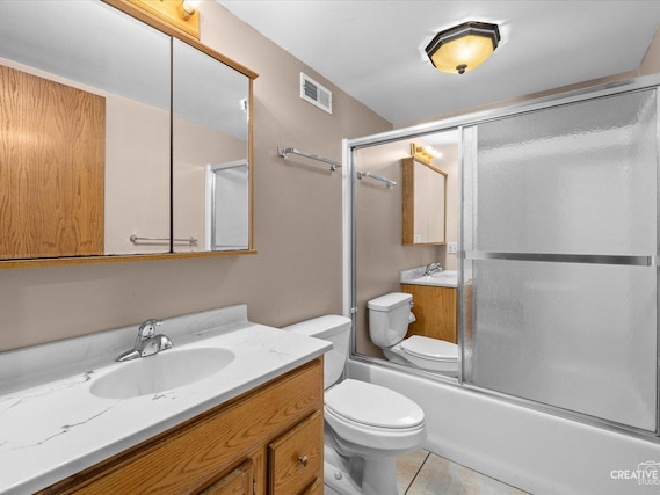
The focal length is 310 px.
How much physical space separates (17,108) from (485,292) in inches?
78.5

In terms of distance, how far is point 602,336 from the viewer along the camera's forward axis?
1415 millimetres

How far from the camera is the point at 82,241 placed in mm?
952

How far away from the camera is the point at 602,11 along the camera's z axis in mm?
1443

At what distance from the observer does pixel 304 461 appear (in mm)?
1018

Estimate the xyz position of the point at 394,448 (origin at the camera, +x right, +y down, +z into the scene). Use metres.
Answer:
(0.27, 0.83, 1.29)

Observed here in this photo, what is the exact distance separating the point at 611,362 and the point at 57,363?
2.15 m

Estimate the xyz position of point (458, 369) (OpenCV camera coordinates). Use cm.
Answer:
(74, 70, 178)

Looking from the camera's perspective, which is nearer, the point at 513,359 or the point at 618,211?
the point at 618,211

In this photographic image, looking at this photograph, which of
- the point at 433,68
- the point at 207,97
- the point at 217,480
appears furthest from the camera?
the point at 433,68

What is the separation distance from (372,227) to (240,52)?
1415 mm

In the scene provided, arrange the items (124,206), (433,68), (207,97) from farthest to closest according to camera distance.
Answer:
1. (433,68)
2. (207,97)
3. (124,206)

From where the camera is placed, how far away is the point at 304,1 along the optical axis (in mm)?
1397

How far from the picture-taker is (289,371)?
1.00 metres

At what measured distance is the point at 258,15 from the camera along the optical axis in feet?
4.85

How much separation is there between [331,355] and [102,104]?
147 cm

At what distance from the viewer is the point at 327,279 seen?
2070 mm

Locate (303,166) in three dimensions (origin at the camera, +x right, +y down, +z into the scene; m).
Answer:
(-0.16, -0.48, 1.86)

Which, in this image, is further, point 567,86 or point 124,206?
point 567,86

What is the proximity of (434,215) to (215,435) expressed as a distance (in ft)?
7.57

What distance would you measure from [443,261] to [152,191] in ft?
7.05

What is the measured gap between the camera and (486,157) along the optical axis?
1.67 metres

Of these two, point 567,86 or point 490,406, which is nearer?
point 490,406
